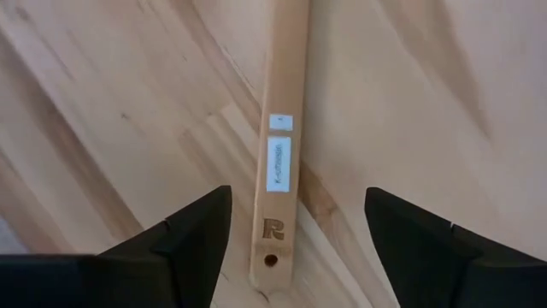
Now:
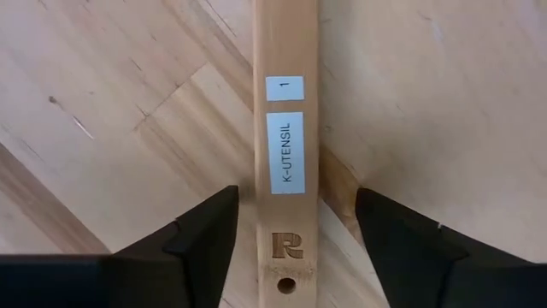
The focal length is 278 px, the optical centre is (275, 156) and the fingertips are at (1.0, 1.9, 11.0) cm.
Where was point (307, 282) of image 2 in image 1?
[285, 259]
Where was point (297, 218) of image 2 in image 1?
[282, 209]
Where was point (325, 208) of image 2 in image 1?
[301, 206]
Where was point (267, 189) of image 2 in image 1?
[264, 187]
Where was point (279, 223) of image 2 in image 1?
[270, 212]
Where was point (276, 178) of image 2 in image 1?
[270, 180]
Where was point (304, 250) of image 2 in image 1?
[285, 234]
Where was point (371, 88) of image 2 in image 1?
[333, 128]
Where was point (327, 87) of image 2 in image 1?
[306, 124]
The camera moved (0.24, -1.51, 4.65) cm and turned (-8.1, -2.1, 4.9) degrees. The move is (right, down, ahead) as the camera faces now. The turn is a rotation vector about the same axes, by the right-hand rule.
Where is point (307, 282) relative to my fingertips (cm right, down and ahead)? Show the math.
Same point in image 1: (285, 259)
Lens distortion: small
Without the rotation = (285, 259) rotated by (8.1, 2.1, -4.9) degrees = (301, 215)
Shift in y = 215 - 282 = -67 px
Pixels from centre = 215 - 156 = 59 px
Depth = (focal length · move down - pixels from centre · move ahead) / shift = (278 · (-1.51) - 59 · 4.65) / (-67) = (-419.78 - 274.35) / (-67) = -694.13 / (-67) = 10.4 cm
Right of the camera = (x - centre x) · depth / focal length = (307 - 275) · 10.4 / 278 = 1.2 cm
Down from the camera = (y - centre y) · depth / focal length = (282 - 156) · 10.4 / 278 = 4.7 cm
Offset = (right, down, depth) - fingertips = (1.2, 4.7, 10.4) - (1.0, 1.9, 11.0) = (0.2, 2.8, -0.6) cm
Would the fingertips close on that exact spot? no
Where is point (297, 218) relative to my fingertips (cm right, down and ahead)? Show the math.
Same point in image 1: (282, 209)
Lens distortion: small
Without the rotation = (282, 209) rotated by (8.1, 2.1, -4.9) degrees = (295, 168)
Shift in y = 168 - 218 = -50 px
Pixels from centre = 168 - 156 = 12 px
Depth = (focal length · move down - pixels from centre · move ahead) / shift = (278 · (-1.51) - 12 · 4.65) / (-50) = (-419.78 - 55.8) / (-50) = -475.58 / (-50) = 9.5 cm
Right of the camera = (x - centre x) · depth / focal length = (297 - 275) · 9.5 / 278 = 0.8 cm
Down from the camera = (y - centre y) · depth / focal length = (218 - 156) · 9.5 / 278 = 2.1 cm
Offset = (right, down, depth) - fingertips = (0.8, 2.1, 9.5) - (1.0, 1.9, 11.0) = (-0.2, 0.2, -1.5) cm
Would the fingertips close on that exact spot? yes
